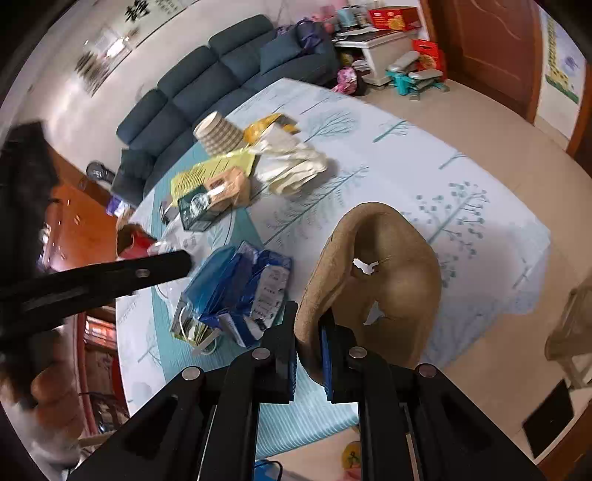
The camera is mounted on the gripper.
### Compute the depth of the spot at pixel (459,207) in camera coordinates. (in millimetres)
173

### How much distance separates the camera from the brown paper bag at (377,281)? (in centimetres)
12.9

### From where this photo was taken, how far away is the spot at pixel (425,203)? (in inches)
7.5

